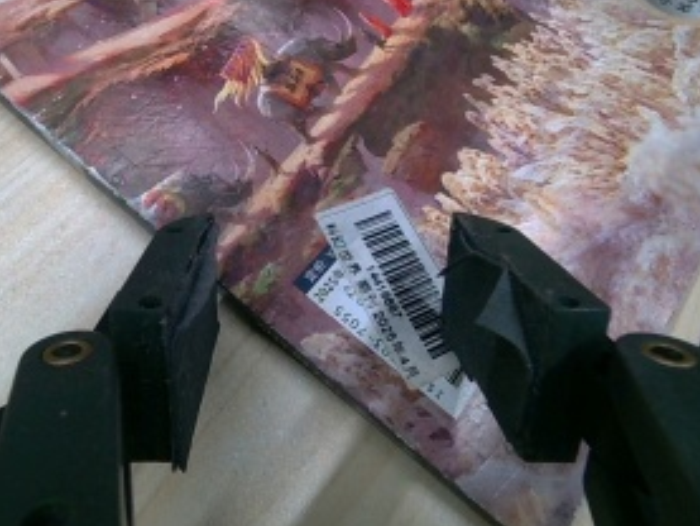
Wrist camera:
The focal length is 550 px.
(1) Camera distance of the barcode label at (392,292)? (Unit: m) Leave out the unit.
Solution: 0.114
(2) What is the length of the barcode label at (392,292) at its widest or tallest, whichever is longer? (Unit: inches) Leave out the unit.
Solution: 1.6
